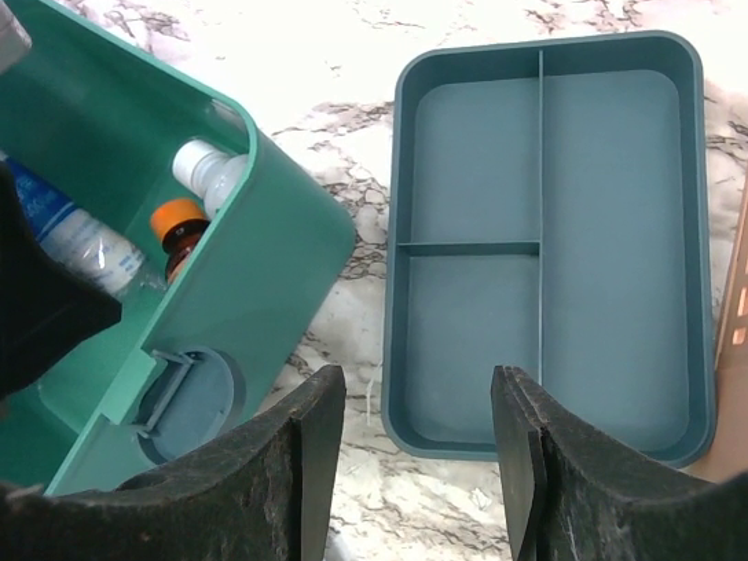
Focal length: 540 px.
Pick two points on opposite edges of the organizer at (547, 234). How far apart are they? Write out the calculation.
Real size ≈ 15.4 cm
Opposite edges: (389, 241), (706, 249)
Size in the image = √((706 - 389)² + (249 - 241)²) = 317 px
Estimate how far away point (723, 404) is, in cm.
23.7
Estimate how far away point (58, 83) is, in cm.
26.5
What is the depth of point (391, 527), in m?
0.289
